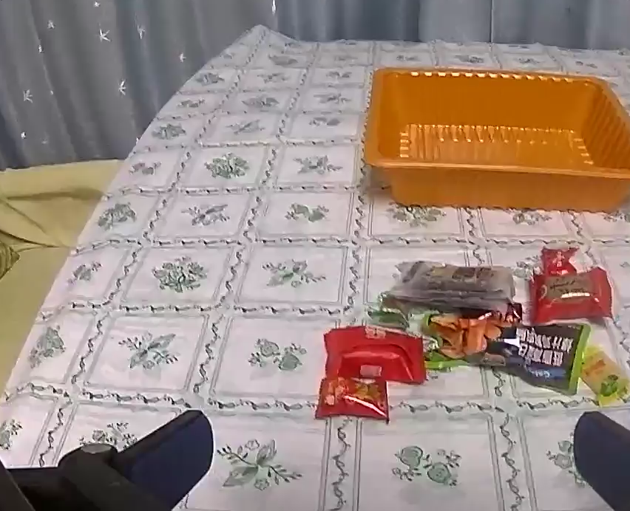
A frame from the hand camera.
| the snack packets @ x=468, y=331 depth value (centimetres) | 35 |
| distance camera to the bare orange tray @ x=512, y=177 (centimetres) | 46 |
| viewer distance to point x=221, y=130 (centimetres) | 67 |
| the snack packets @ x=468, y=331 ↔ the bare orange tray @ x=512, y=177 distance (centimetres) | 18 |
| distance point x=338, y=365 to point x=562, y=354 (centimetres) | 14 |
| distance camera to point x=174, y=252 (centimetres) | 49 |
